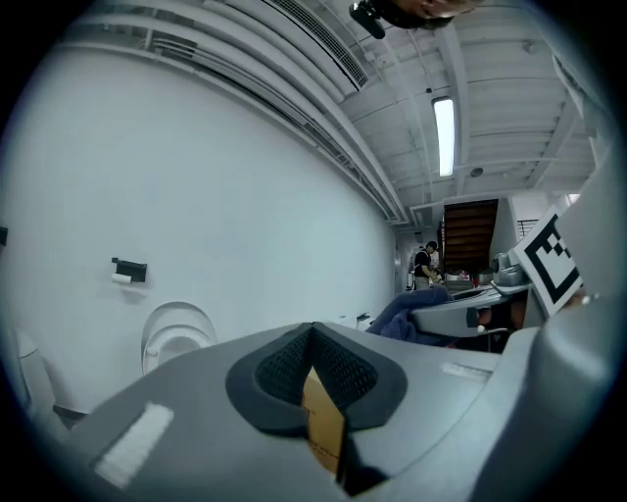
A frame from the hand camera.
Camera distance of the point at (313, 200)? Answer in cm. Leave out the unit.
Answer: 143.8
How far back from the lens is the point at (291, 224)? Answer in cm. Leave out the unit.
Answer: 122.1
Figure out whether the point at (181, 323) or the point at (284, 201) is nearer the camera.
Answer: point at (181, 323)
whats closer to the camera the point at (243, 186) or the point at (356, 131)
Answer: point at (243, 186)
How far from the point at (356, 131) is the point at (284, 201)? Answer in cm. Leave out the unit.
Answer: 98.8
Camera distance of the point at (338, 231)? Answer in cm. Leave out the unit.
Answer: 173.7
